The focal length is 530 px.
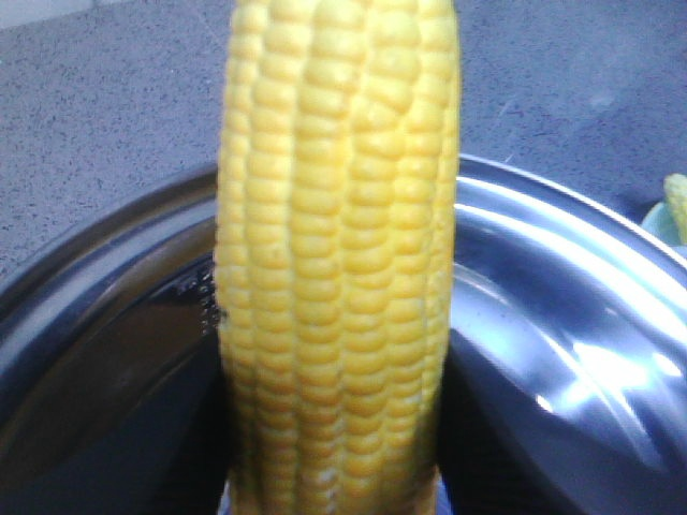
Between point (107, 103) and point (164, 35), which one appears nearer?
point (107, 103)

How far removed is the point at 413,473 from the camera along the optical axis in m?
0.100

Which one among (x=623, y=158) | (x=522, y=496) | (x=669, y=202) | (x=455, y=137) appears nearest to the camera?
(x=522, y=496)

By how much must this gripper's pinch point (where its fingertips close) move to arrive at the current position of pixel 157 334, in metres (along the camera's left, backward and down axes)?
(0.050, -0.031, -0.002)

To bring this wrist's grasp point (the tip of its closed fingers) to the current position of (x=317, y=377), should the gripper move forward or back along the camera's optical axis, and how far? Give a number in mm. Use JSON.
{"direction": "back", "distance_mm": 30}

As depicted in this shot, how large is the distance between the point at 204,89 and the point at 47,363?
245mm

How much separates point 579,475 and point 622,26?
51.7cm

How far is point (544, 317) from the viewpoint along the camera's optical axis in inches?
6.93

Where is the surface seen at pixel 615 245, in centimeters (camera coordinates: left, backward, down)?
(-8.7, -16.2, 0.3)

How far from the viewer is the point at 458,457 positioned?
97 millimetres

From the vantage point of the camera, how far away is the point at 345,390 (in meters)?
0.092

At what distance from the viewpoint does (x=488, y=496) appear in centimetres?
8.4

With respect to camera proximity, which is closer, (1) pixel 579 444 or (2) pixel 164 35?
(1) pixel 579 444

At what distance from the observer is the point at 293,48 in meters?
0.082

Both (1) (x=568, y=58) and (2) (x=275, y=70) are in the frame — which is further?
(1) (x=568, y=58)

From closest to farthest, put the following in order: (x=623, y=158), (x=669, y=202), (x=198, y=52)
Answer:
(x=669, y=202), (x=198, y=52), (x=623, y=158)

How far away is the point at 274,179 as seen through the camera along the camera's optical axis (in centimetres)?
8.6

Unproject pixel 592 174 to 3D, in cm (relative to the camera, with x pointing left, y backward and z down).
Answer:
(-17.8, -36.3, -4.2)

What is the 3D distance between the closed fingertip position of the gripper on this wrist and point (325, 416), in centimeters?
2.8

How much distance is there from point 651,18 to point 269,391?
55.4 cm

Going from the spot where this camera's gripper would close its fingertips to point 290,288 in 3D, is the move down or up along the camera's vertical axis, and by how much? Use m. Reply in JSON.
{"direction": "up", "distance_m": 0.021}

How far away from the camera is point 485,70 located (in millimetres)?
405

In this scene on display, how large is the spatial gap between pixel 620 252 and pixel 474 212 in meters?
0.045

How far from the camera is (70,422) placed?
136 millimetres

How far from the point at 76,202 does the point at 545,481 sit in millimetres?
274

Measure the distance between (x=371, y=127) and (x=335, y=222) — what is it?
16 mm

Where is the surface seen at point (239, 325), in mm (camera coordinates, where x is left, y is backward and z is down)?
(16, -93, 16)
